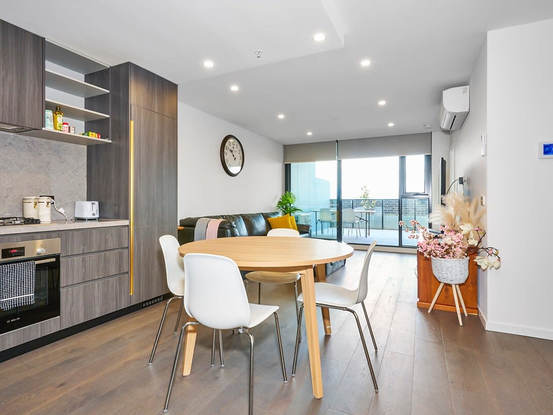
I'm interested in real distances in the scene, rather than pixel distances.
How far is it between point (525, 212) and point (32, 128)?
13.3 ft

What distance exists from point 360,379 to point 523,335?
5.36 ft

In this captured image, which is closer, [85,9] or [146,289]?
[85,9]

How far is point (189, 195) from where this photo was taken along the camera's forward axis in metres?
4.61

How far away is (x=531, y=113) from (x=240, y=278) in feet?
8.88

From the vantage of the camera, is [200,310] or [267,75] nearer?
[200,310]

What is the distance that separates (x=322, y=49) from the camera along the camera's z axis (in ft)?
8.89

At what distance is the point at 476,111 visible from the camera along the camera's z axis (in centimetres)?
324

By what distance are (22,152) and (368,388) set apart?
10.8 feet

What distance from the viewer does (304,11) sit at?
2.16 metres

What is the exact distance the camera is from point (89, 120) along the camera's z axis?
10.6 ft

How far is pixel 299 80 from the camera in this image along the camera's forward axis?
3.69 metres

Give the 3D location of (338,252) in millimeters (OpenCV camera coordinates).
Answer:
(382, 280, 1925)

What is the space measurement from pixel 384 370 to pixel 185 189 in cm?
349

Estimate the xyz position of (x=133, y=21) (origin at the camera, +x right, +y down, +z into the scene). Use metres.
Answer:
(-1.08, -1.40, 2.31)

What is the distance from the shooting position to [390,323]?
2.82 m

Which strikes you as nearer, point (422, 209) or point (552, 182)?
point (552, 182)

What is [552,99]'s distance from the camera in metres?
2.50

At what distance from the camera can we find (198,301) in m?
1.57

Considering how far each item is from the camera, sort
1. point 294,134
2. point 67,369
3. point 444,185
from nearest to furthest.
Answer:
1. point 67,369
2. point 444,185
3. point 294,134

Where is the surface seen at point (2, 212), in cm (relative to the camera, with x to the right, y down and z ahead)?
(-231, 4, 255)

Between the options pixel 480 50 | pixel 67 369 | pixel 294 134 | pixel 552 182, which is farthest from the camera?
pixel 294 134

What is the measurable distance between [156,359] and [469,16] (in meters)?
3.46
